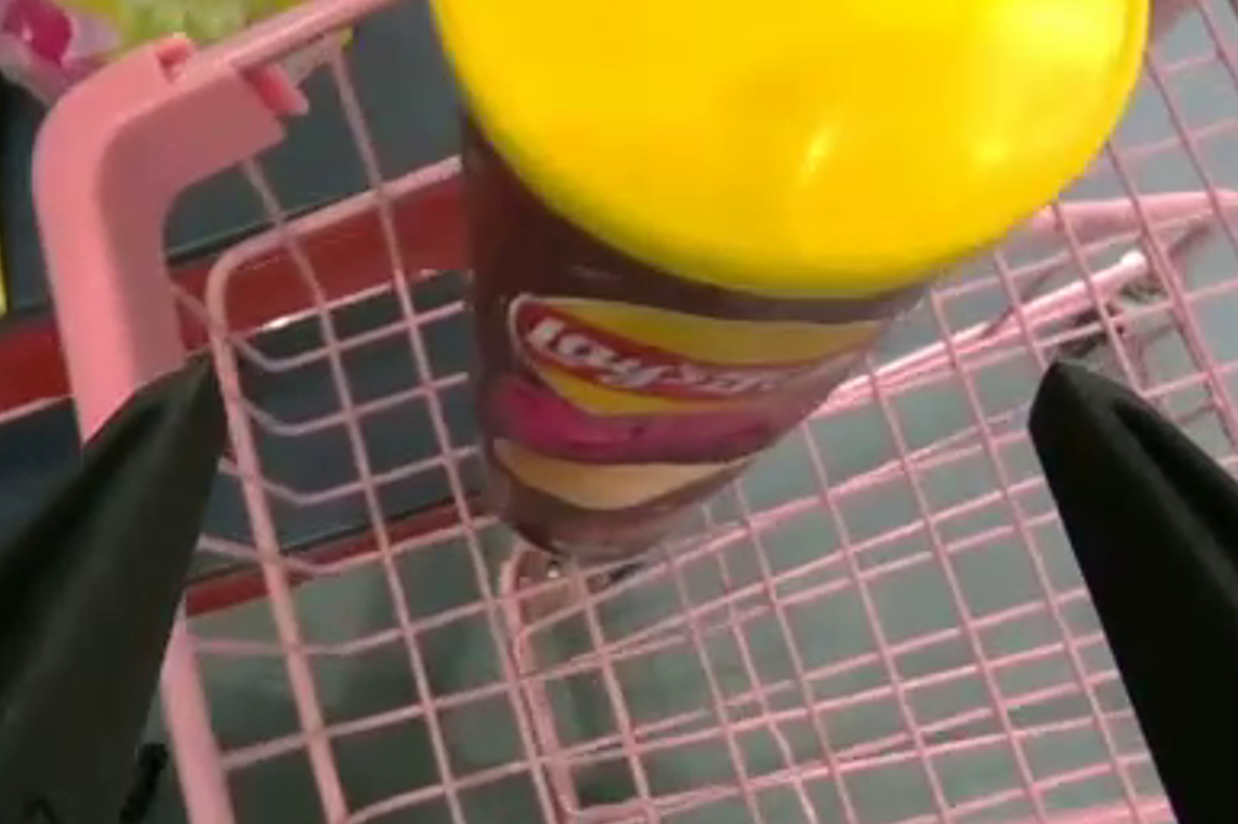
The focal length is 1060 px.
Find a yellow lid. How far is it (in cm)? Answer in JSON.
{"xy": [797, 52], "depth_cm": 9.5}
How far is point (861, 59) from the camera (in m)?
0.095
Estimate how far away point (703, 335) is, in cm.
11.7
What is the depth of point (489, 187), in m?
0.116
